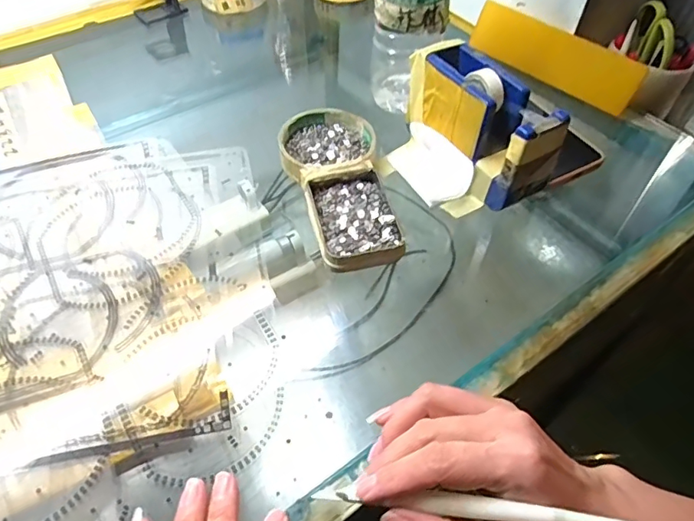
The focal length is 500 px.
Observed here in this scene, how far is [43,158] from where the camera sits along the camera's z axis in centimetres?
42.8

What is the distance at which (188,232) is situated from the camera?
14.57 inches

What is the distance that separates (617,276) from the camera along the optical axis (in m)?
0.374

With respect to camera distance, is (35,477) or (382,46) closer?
(35,477)

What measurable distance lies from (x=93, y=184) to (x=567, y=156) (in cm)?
55.3

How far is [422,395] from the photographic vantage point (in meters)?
0.270

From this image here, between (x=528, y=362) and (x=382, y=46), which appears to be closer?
(x=528, y=362)

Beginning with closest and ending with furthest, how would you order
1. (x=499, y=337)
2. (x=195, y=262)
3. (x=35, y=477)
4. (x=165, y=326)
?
(x=35, y=477) < (x=165, y=326) < (x=195, y=262) < (x=499, y=337)

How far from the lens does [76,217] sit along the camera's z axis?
0.384 metres

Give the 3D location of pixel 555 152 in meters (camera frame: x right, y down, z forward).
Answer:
(0.156, -0.080, 0.375)

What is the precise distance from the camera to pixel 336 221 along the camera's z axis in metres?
0.386

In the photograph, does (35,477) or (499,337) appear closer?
(35,477)

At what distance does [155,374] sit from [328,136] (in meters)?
0.258

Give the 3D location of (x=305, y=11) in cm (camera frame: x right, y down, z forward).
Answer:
(-6.9, -40.8, 82.4)

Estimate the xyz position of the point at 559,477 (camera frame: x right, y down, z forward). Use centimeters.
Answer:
(10.1, 10.4, 23.9)

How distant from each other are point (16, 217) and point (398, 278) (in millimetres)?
373

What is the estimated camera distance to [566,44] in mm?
522

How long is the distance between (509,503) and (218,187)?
0.300 metres

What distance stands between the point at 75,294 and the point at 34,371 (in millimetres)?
58

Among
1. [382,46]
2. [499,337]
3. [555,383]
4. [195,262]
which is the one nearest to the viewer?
[195,262]

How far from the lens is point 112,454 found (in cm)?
27.2

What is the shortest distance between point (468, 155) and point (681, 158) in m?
0.242

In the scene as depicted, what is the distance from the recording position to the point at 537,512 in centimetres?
22.6
